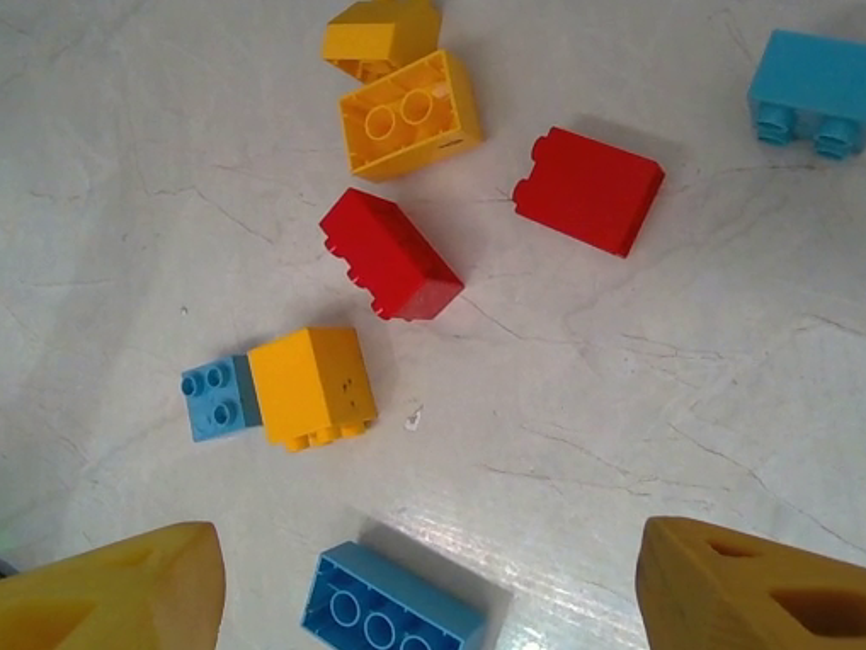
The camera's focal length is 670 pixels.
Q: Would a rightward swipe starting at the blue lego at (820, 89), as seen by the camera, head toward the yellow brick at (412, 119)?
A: no
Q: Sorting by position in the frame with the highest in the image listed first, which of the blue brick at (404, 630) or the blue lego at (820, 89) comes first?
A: the blue lego
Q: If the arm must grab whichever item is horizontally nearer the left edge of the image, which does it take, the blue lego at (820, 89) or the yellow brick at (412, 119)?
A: the yellow brick
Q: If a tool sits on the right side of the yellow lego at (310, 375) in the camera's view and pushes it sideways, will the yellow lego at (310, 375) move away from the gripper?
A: yes
